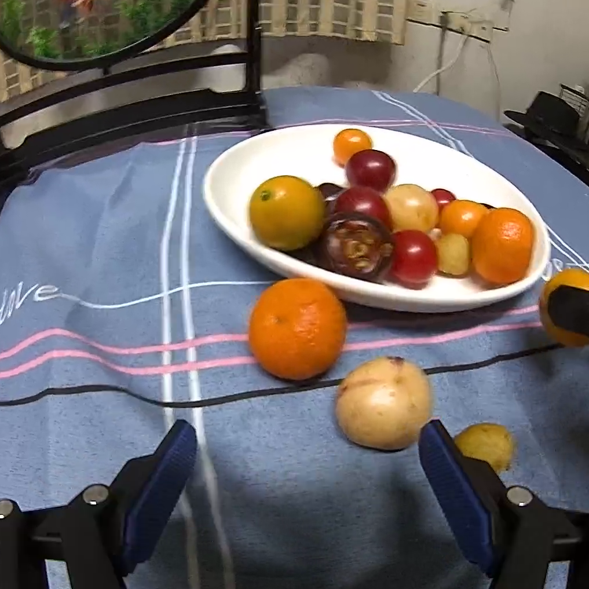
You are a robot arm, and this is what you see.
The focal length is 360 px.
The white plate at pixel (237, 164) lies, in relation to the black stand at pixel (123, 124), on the right side of it in the image.
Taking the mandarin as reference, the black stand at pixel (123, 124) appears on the left side in the photo.
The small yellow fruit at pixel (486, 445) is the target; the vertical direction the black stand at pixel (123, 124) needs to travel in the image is down.
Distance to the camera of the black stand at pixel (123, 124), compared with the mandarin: farther.
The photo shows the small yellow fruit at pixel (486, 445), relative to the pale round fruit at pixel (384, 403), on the right.
